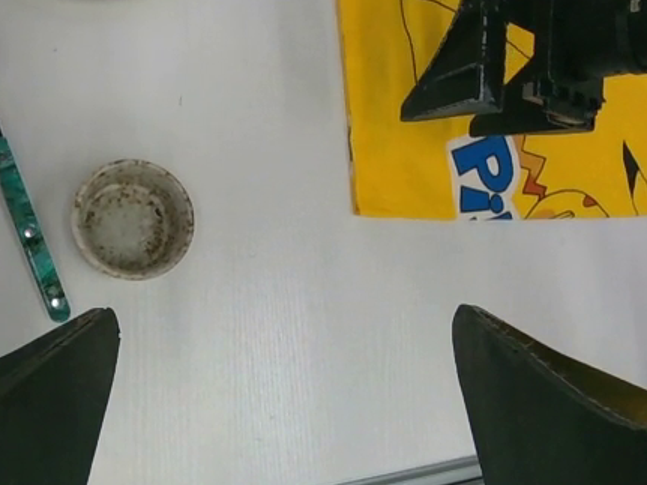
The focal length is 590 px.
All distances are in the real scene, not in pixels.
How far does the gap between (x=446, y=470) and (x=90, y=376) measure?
0.404 m

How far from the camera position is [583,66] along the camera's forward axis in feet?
1.164

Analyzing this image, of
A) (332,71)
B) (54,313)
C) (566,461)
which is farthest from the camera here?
(332,71)

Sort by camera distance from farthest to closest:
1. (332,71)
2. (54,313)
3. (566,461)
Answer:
(332,71)
(54,313)
(566,461)

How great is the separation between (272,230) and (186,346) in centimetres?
10.1

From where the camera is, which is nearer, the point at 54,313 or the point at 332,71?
the point at 54,313

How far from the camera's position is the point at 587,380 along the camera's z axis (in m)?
0.096

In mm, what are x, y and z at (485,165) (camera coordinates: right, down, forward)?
(140, -66, 521)

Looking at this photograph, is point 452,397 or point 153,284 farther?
point 452,397

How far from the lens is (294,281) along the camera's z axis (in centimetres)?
42.1

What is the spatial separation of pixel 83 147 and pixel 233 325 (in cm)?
15.1

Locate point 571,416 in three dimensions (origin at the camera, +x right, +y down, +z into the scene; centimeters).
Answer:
(3.6, 2.6, 8.9)

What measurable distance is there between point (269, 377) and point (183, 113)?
191 mm

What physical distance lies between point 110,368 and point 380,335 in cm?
32.8

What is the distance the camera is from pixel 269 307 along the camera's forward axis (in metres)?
0.410

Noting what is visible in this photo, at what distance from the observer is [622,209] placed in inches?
23.74

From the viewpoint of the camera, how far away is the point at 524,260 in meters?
0.531

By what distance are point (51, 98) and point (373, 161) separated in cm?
23.8

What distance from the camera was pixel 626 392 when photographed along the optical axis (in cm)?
9.2

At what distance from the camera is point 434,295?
48.0cm

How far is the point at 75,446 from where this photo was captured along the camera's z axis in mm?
116

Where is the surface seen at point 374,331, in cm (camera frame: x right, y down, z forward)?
(3.8, 6.7, 44.8)

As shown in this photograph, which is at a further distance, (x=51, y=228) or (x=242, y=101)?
(x=242, y=101)
